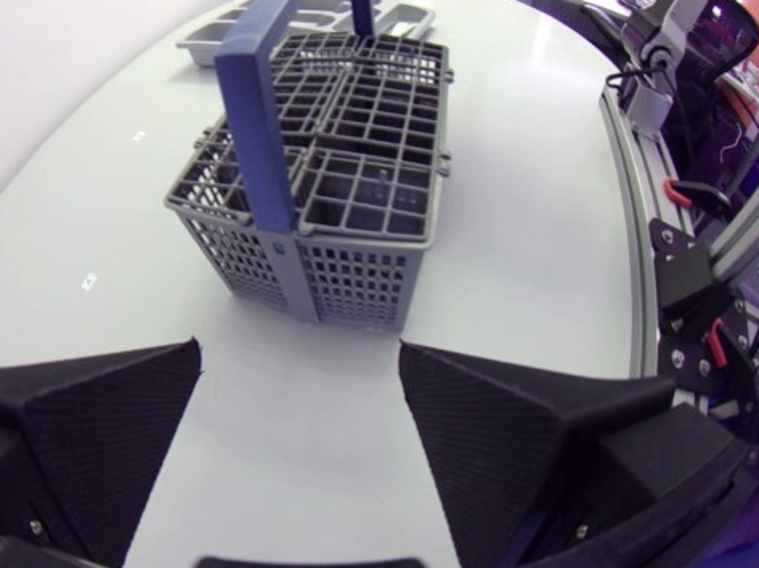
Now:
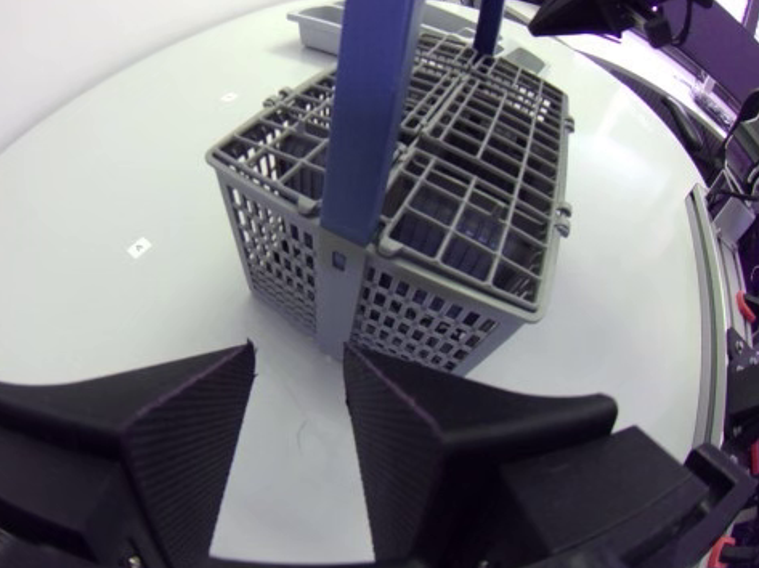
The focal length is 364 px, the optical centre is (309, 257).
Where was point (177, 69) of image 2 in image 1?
[98, 120]
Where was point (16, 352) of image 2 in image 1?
hidden
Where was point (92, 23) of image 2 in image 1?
[17, 101]
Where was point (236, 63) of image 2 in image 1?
[145, 100]
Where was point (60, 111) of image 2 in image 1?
[12, 184]
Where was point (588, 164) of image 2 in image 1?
[474, 97]
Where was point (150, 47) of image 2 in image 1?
[73, 104]
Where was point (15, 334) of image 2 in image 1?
hidden
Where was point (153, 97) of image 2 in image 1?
[82, 152]
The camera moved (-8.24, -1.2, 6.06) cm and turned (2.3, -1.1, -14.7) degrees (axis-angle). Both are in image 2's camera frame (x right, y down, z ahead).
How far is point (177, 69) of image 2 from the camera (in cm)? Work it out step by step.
Same point in image 1: (98, 120)
Lens distortion: too large to triangulate
Depth ≈ 47.0 cm
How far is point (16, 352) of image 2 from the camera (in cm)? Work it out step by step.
Same point in image 1: hidden, so can't triangulate
Depth ≈ 21.3 cm
